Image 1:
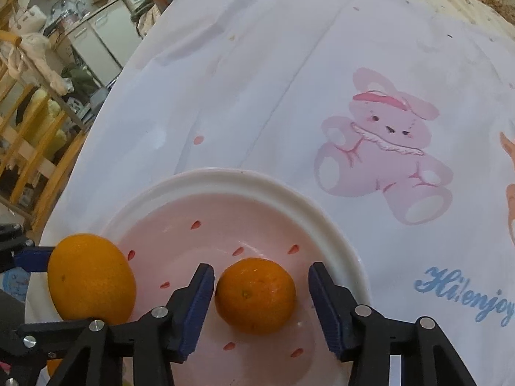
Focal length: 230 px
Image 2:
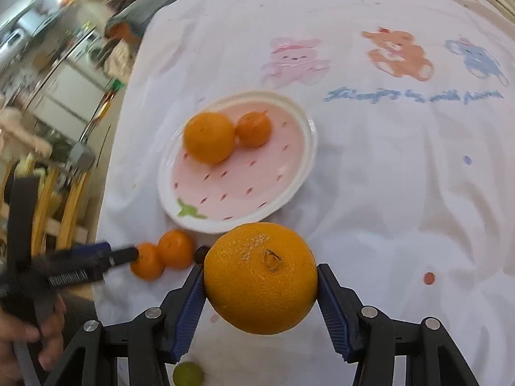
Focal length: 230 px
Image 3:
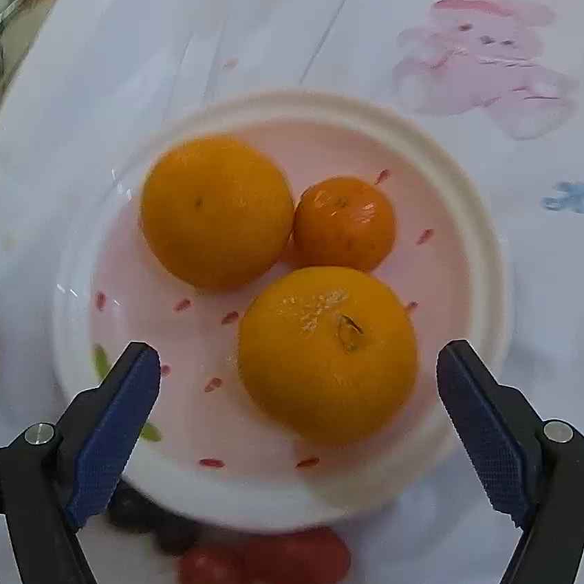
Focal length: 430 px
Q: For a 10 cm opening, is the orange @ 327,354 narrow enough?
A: Yes
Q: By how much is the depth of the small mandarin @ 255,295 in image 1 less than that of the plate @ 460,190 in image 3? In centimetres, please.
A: 6.8 cm
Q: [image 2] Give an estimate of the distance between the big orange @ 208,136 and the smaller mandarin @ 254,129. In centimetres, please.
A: 5.1 cm
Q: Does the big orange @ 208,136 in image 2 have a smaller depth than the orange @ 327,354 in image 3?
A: No
